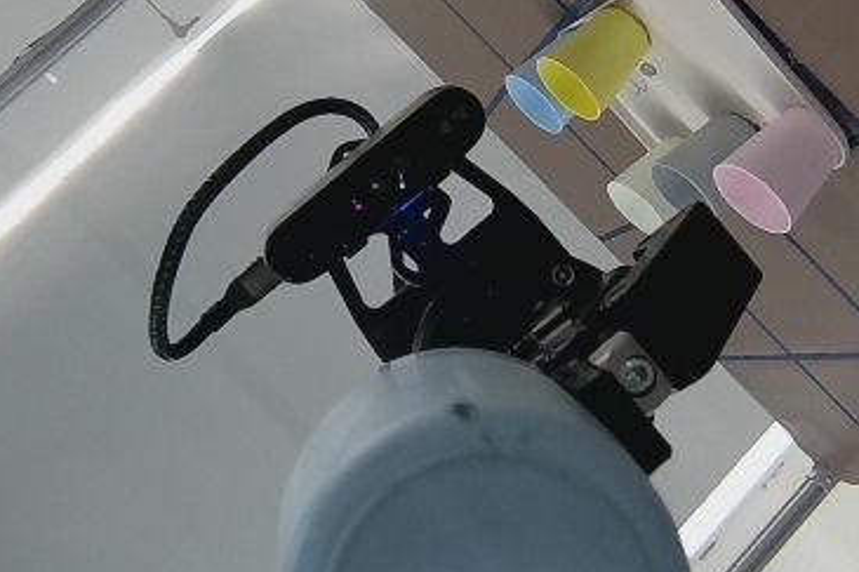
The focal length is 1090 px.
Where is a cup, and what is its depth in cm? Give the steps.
Pixel: (584, 67)
Edge pixels: (555, 99), (637, 17)
Size in pixels = √((637 − 555)² + (99 − 17)²) = 116 px
Real size ≈ 10.3 cm
Depth = focal length × real size / size in pixels = 1090 × 10.3 / 116 = 96.8 cm
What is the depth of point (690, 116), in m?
1.042
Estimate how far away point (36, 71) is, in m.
1.457
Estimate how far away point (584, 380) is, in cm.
23.6
